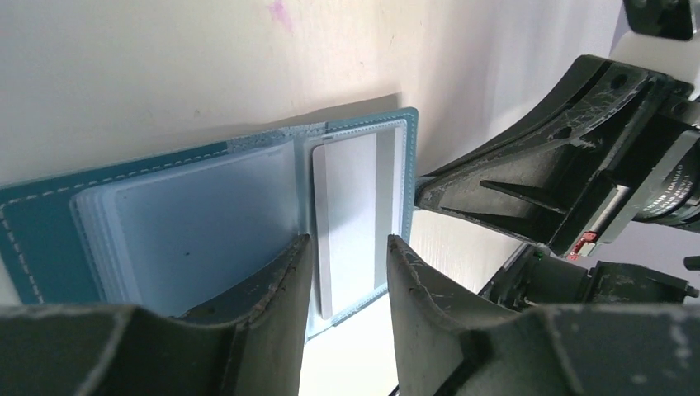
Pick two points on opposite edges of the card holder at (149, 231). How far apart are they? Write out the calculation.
Physical size ≈ 15.8 cm
Edge pixels: (11, 277), (410, 212)
Apparent size = √((410 - 11)² + (277 - 212)²) = 404 px
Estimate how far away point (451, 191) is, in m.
0.200
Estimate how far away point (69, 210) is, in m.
0.089
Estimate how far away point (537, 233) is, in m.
0.207
